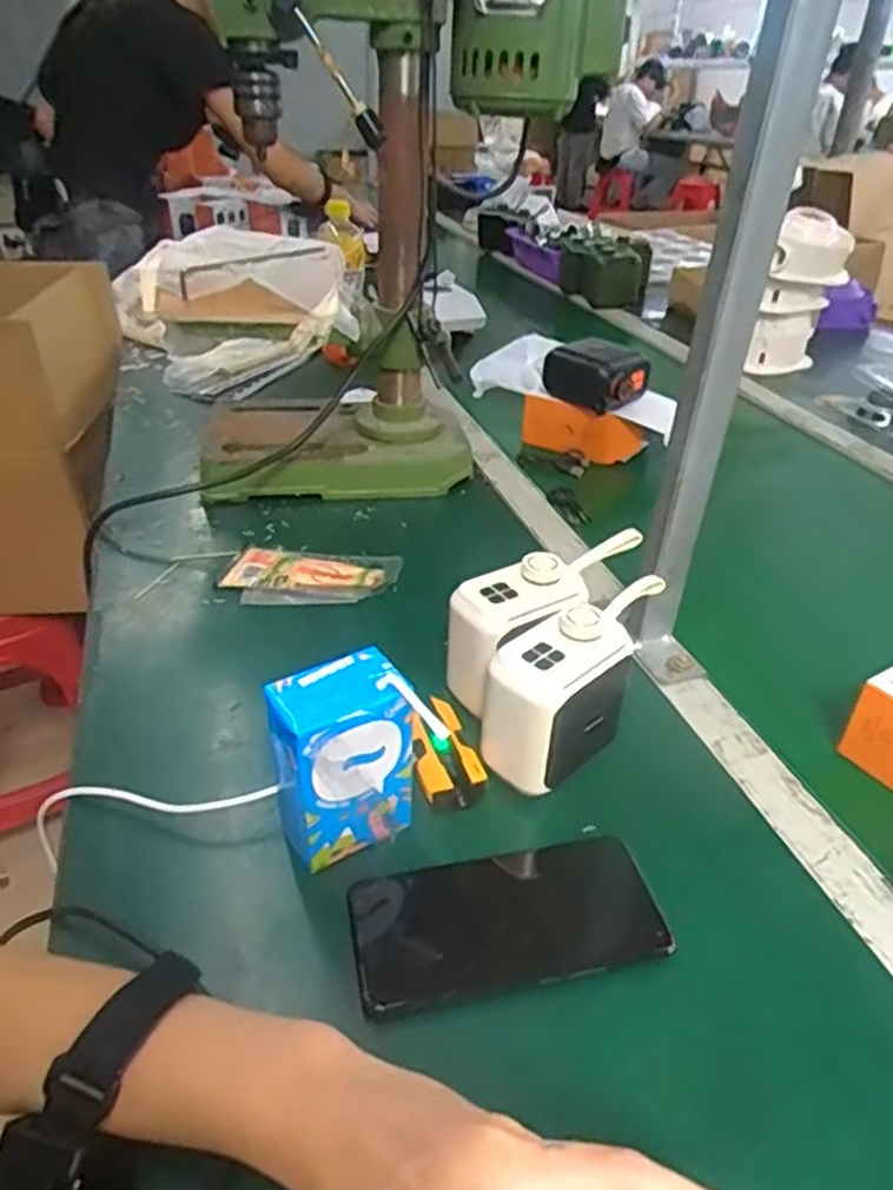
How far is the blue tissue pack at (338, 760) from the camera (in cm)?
41.5
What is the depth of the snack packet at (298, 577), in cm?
66.3
